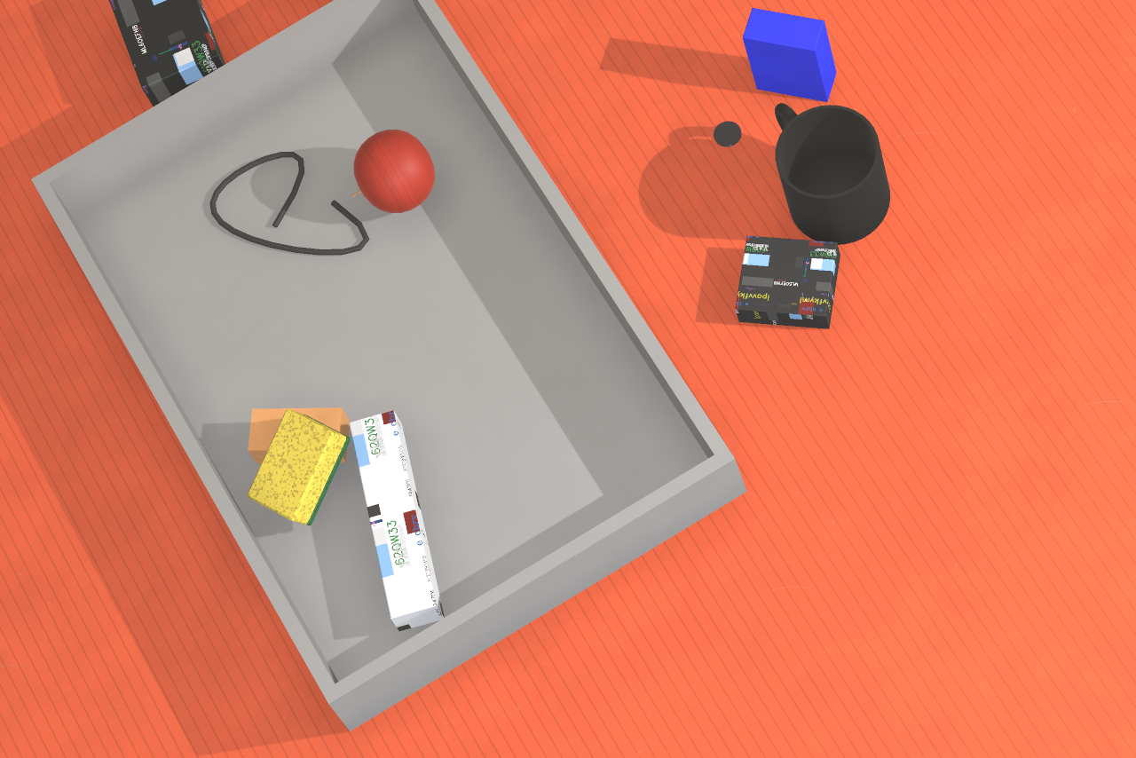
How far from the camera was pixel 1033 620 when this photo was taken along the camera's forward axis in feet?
9.62

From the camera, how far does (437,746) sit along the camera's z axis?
2985 mm

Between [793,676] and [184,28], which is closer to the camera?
[793,676]

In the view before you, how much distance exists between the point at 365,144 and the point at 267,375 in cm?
22.7

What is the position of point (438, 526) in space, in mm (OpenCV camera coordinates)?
(-113, 129, 3064)

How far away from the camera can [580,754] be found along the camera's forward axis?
295.9cm

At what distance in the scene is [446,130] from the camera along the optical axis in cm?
322.3

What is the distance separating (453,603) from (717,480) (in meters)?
0.26

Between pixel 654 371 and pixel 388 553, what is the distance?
28.2cm

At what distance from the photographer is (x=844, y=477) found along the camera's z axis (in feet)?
9.89

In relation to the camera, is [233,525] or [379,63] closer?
[233,525]

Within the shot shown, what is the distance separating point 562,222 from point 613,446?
204mm

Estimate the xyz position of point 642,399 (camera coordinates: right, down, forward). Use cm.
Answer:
(6.6, 1.8, 307.7)

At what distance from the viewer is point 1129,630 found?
2.91 meters

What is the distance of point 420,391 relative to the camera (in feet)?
10.24

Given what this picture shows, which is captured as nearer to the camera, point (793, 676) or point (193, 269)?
point (793, 676)

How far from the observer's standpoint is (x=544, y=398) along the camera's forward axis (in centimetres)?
309.5

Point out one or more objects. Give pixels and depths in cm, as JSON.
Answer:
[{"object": "sponge", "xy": [298, 467], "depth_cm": 305.4}, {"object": "mug", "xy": [832, 172], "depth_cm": 313.1}]
